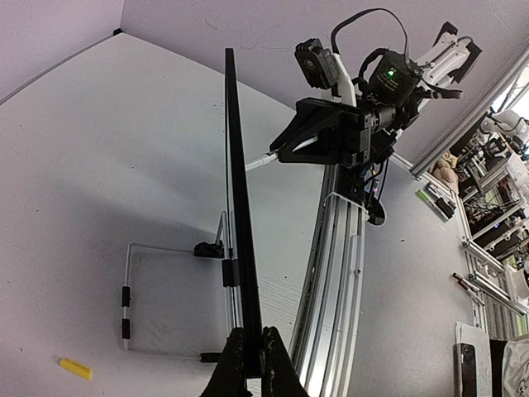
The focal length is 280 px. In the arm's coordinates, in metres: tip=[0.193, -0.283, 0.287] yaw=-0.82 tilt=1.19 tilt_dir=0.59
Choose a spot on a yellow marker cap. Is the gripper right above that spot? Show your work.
Yellow marker cap: pixel (69, 364)
Going straight down, the gripper lands at: (176, 372)
Gap right in the picture ≈ -0.135 m
Gap up in the picture ≈ -0.020 m (measured parallel to the ground, though from here the point appears above the landing spot)
Picture right, in the arm's axes = (cos(yaw), sin(yaw)) = (cos(-0.82), sin(-0.82)) = (0.682, -0.731)
Picture up, in the arm's axes = (-sin(yaw), cos(yaw)) = (0.731, 0.682)
Move = gap right · picture right + gap up · picture up = -0.135 · (0.682, -0.731) + (-0.020) · (0.731, 0.682) = (-0.107, 0.085) m
New position = tip + move = (0.193, -0.283) + (-0.107, 0.085) = (0.086, -0.198) m
Length of the move = √((-0.107)² + 0.085²) = 0.137 m
Lined up (within 0.02 m)? 0.137 ≥ 0.02, so no
